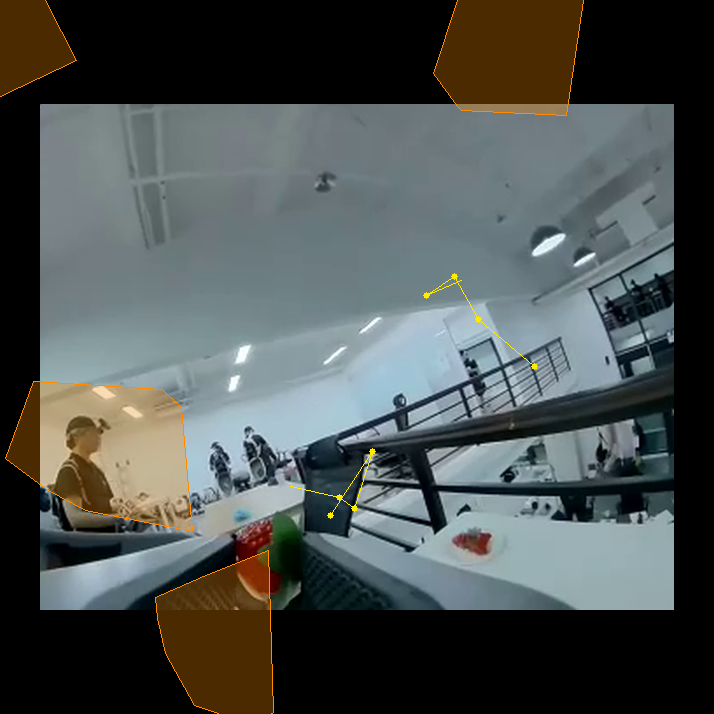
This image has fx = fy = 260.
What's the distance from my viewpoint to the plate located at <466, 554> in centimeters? about 51cm
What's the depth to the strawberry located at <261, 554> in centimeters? about 8cm
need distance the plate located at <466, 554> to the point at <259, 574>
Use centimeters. about 64cm
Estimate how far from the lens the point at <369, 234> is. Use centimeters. about 355cm
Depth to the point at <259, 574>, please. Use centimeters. about 7cm
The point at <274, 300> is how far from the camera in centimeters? about 263cm
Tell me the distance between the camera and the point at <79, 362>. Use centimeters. about 147cm
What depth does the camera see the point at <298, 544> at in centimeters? about 8cm
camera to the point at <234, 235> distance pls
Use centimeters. about 258cm
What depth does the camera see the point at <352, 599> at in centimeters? about 6cm
